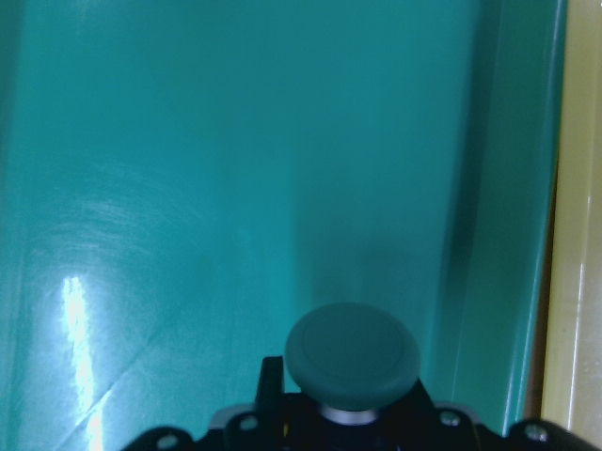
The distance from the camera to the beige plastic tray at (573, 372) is 0.179 metres.
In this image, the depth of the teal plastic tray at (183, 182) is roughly 0.193 metres.
